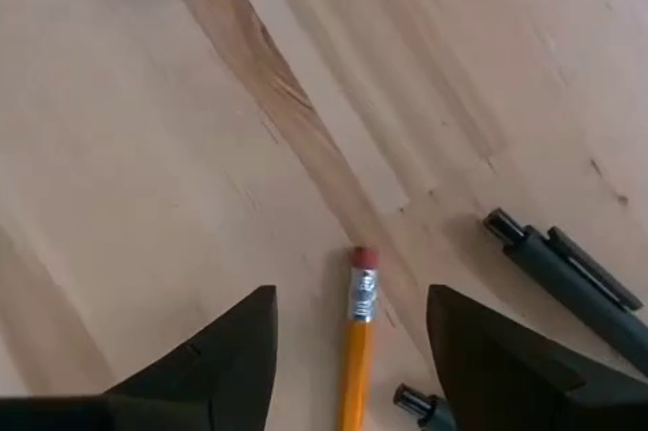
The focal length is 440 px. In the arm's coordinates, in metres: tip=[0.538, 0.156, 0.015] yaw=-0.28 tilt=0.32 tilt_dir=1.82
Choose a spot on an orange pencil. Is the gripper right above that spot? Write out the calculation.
Orange pencil: pixel (353, 374)
Where the gripper would land: (362, 292)
Offset right in the picture ≈ -0.003 m
Offset up in the picture ≈ -0.023 m
Picture right, in the arm's axes = (cos(yaw), sin(yaw)) = (cos(-0.28), sin(-0.28)) = (0.961, -0.276)
Picture up, in the arm's axes = (-sin(yaw), cos(yaw)) = (0.276, 0.961)
Move = offset right × picture right + offset up × picture up = -0.003 × (0.961, -0.276) + (-0.023) × (0.276, 0.961) = (-0.009, -0.021) m
New position = tip + move = (0.538, 0.156) + (-0.009, -0.021) = (0.529, 0.135) m
Length of the move = √((-0.009)² + (-0.021)²) = 0.023 m
Lined up (within 0.02 m)? 0.023 ≥ 0.02, so no
